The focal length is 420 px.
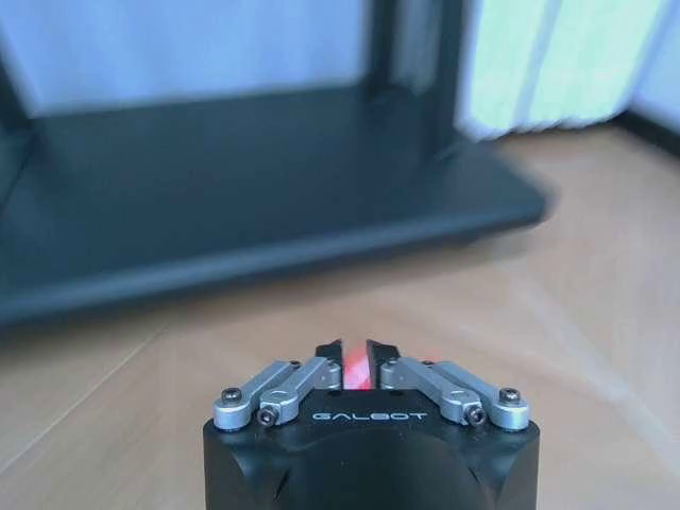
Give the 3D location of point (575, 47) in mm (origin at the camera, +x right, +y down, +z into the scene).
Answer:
(386, -339, 664)

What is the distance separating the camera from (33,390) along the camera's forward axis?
38.3cm

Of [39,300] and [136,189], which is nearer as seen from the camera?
[39,300]

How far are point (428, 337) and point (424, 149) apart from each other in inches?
9.79

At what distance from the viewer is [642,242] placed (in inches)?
22.13

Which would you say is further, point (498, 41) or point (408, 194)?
point (498, 41)

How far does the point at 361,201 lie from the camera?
0.475 meters

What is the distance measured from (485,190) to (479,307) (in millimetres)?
139

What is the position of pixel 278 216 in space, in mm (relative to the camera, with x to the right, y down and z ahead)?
(-61, -45, 451)

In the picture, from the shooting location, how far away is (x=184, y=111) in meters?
0.656

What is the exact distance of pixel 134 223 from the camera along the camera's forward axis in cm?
43.5

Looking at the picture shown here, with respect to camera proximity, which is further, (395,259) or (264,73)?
(264,73)

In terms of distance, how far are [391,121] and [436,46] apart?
0.186m

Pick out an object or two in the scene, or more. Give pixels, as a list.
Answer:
- small red wad (355, 371)

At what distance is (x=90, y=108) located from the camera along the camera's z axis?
2.152 ft

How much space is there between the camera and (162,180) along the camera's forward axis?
0.500m

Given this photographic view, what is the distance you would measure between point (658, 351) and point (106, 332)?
1.889ft

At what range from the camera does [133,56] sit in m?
0.638
